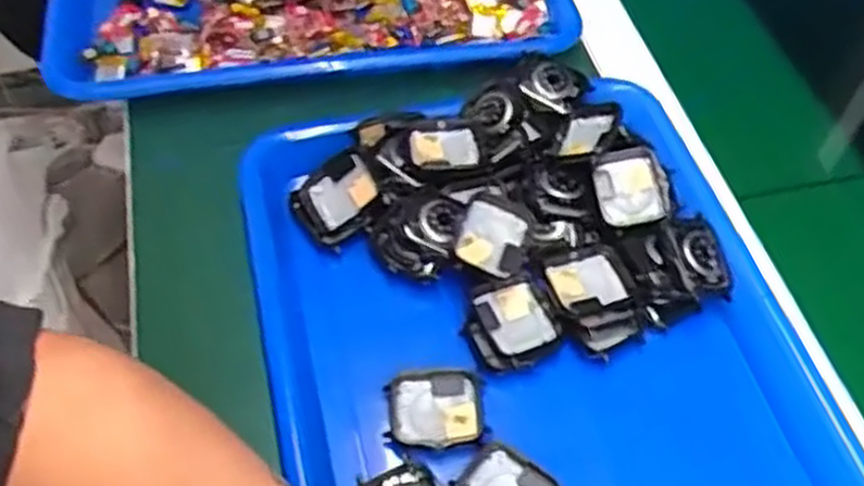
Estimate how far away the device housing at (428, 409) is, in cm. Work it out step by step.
Edge pixels: (387, 409), (483, 409)
Actual size: about 4.6 cm
Apparent size = 483 - 387 = 96 px
Focal length: about 850 px
Distance = focal length * actual size / apparent size = 850 * 4.6 / 96 = 40.7 cm
